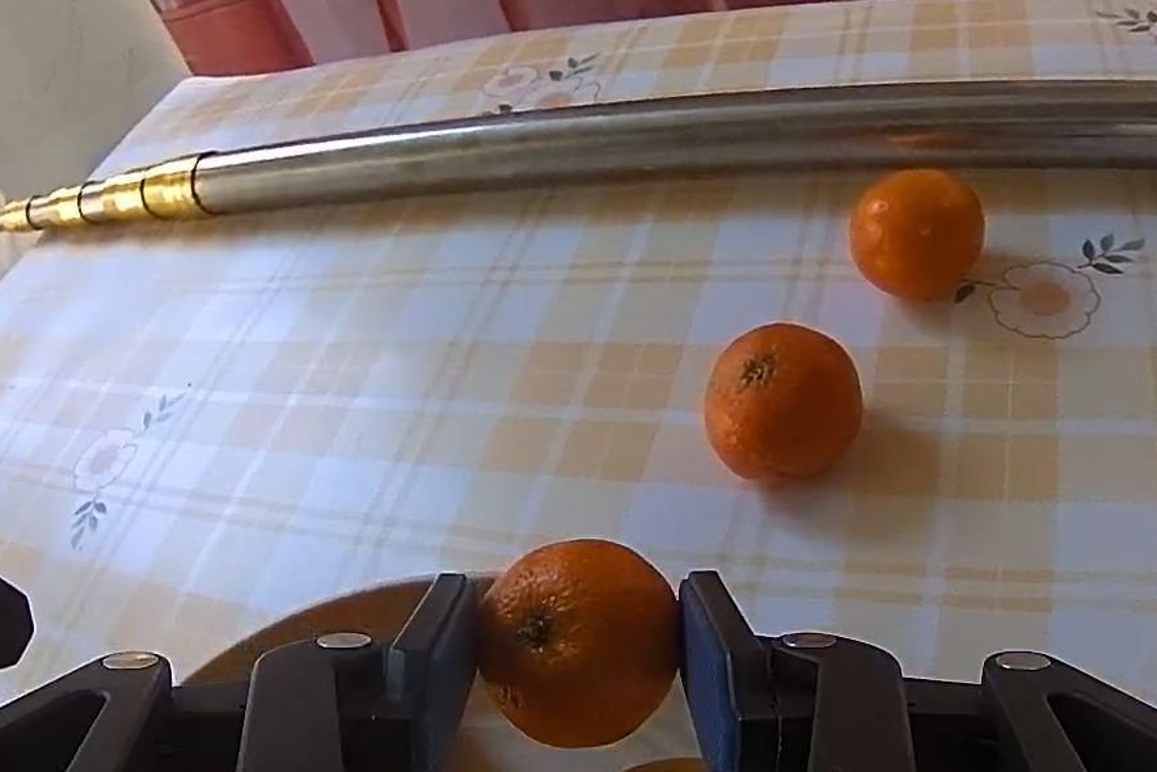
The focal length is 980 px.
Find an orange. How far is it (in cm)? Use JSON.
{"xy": [574, 627], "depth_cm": 13.0}
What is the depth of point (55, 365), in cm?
39.9
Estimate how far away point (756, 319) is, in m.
0.28
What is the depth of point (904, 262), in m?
0.25
